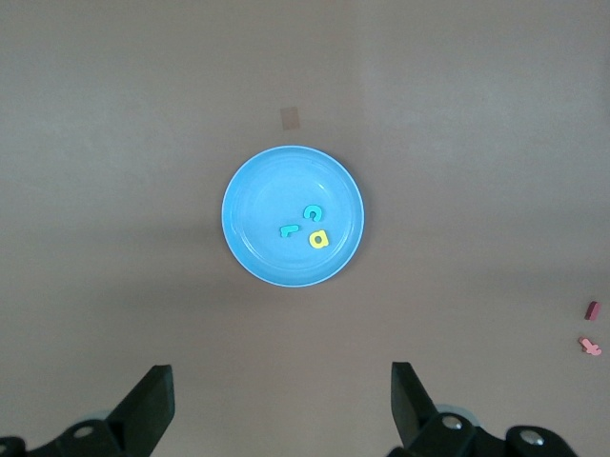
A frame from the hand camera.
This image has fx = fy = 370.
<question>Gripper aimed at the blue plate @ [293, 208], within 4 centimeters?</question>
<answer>no</answer>
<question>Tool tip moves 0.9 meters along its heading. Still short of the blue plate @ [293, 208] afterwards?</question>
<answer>no</answer>
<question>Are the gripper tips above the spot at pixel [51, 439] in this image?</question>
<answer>yes</answer>
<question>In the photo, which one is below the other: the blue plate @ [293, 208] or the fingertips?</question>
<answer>the fingertips</answer>
